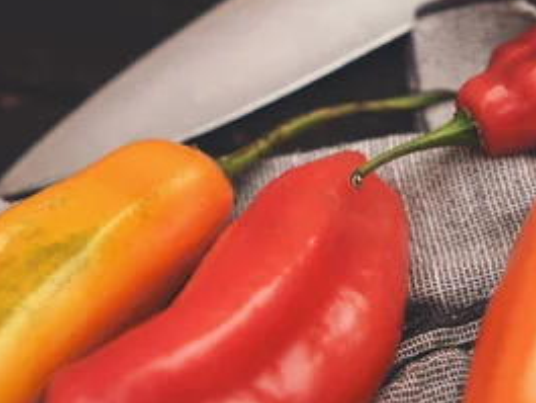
1. Need depth of the pepper stem at (318, 120) from the camera.
0.435m.
2. Determine whether the spot at (51, 106) or the spot at (205, 351) is closer to the camera.
The spot at (205, 351).
3. Please determine how far apart the pepper stem at (318, 120) and the spot at (530, 349) are.
0.102m.
4. Can you estimate how far the spot at (51, 106) is from the spot at (205, 351)?
0.146m.
5. What's the distance to the spot at (187, 399) from the camera position?
0.364m.
6. Let me know the depth of the spot at (530, 349).
0.354m.
